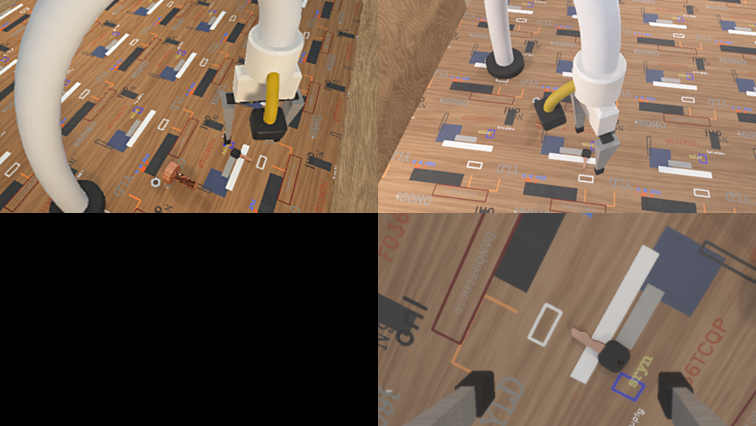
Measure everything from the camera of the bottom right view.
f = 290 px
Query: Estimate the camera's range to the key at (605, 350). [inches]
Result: roughly 7.5 in
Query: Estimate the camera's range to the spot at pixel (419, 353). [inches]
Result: roughly 8.3 in
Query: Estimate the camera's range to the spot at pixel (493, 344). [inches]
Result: roughly 8.0 in
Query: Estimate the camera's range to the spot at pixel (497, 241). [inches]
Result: roughly 7.3 in
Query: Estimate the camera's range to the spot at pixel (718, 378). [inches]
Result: roughly 7.5 in
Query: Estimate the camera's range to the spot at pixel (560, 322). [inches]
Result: roughly 7.6 in
